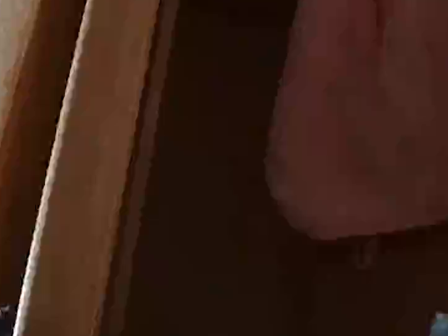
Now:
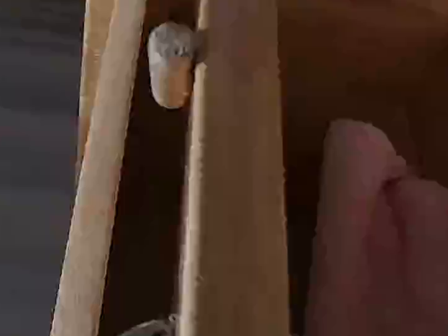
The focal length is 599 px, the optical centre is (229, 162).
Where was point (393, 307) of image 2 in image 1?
[359, 101]
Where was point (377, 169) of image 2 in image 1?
out of view
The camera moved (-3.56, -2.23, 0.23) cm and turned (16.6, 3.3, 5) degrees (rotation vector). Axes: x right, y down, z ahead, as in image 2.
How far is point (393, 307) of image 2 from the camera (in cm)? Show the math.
In image 1: (359, 101)
Lens distortion: small
Without the rotation = (359, 101) rotated by (-16.6, -3.3, -5) degrees = (326, 266)
Parallax in x = 326 - 393 = -67 px
Pixels from centre = 326 - 229 = 97 px
Depth = (focal length * move right - pixels from centre * move ahead) / parallax = (599 * (-3.56) - 97 * 0.23) / (-67) = (-2132.44 - 22.31) / (-67) = -2154.75 / (-67) = 32.2 cm
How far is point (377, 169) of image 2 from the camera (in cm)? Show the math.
In image 1: out of view, so can't triangulate
Depth ~ 34.5 cm
